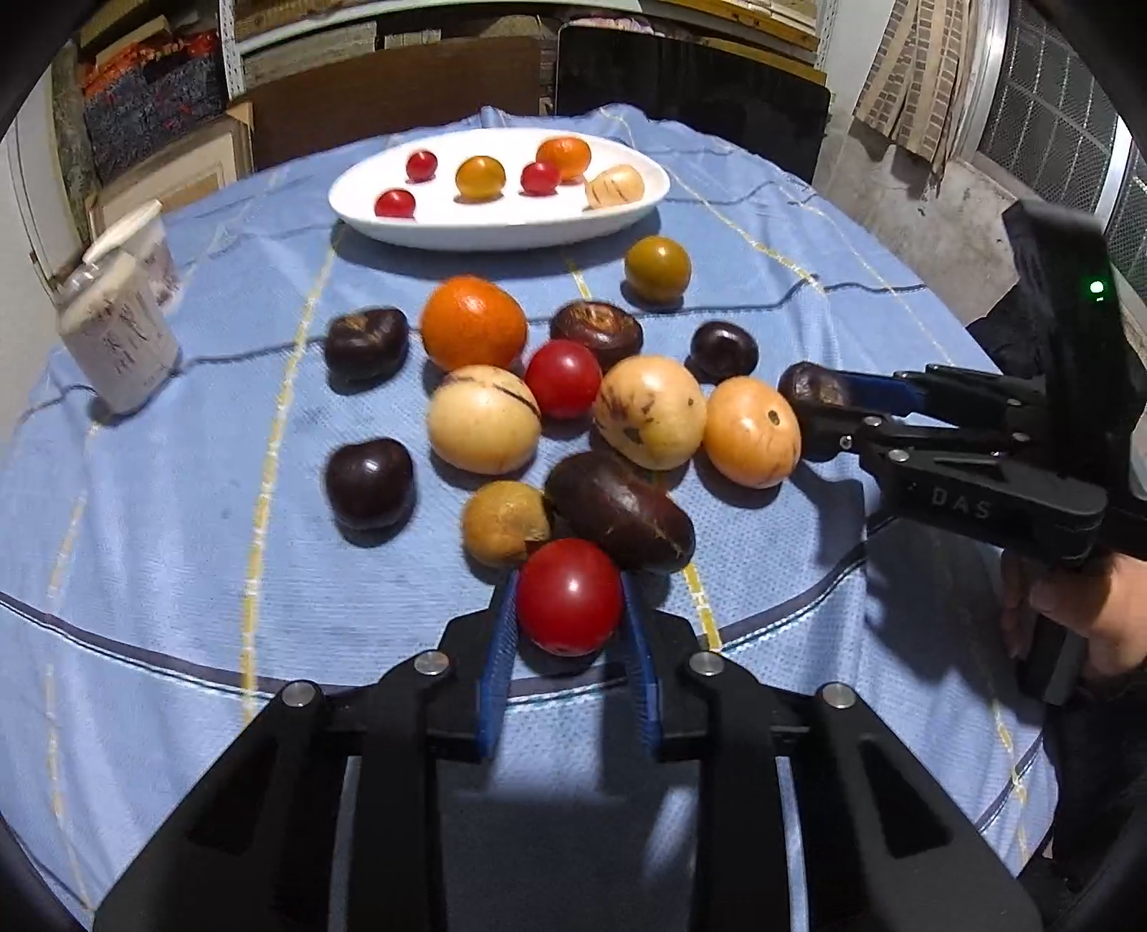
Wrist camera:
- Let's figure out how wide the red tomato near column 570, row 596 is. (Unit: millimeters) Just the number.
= 27
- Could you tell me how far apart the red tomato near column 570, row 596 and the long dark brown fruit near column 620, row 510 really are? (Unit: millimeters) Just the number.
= 26
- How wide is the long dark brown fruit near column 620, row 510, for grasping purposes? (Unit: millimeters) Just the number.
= 21
